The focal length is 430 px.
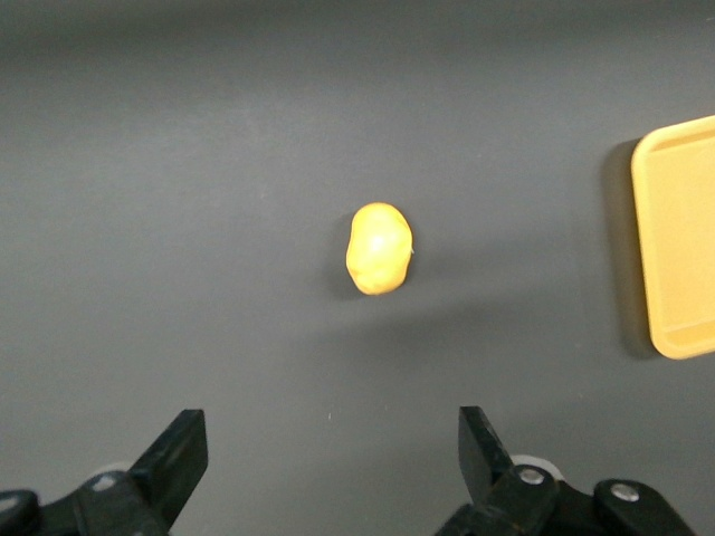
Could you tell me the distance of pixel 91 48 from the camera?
41.7 centimetres

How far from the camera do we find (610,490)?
0.321 feet

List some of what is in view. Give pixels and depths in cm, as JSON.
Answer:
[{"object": "potato", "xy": [380, 247], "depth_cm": 42.7}]

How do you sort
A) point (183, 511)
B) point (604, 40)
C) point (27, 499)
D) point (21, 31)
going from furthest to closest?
point (183, 511) → point (604, 40) → point (21, 31) → point (27, 499)

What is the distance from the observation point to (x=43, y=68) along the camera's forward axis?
416mm

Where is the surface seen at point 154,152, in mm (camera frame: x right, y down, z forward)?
(-209, -122, 437)

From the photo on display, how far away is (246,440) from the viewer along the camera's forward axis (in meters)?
0.496

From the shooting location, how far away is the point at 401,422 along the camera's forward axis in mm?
508

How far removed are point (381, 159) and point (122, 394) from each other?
0.383m

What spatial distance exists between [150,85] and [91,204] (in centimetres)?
13.5

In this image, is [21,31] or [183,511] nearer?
[21,31]

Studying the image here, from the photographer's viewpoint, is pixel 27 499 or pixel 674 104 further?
pixel 674 104

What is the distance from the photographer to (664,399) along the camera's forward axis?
1.745 feet

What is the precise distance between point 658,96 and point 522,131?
0.157m

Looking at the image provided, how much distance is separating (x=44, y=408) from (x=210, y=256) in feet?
0.824

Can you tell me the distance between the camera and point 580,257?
1.615 feet

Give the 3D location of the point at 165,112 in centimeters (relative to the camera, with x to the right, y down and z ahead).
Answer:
(-19.6, -16.1, 43.1)

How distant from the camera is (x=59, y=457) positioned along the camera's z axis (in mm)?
481
